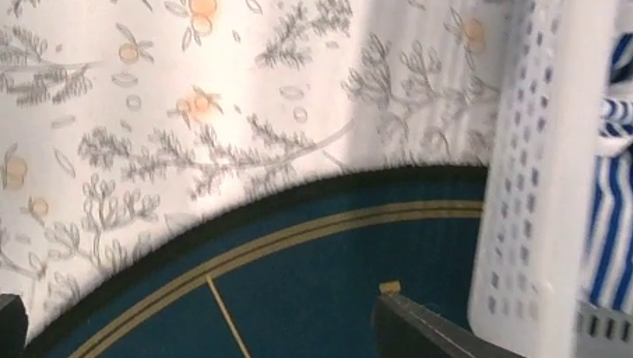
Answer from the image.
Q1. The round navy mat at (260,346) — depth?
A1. Approximately 27.4 centimeters

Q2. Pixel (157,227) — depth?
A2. Approximately 26.5 centimeters

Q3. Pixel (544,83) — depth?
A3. Approximately 22.9 centimeters

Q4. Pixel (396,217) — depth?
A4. Approximately 30.1 centimeters

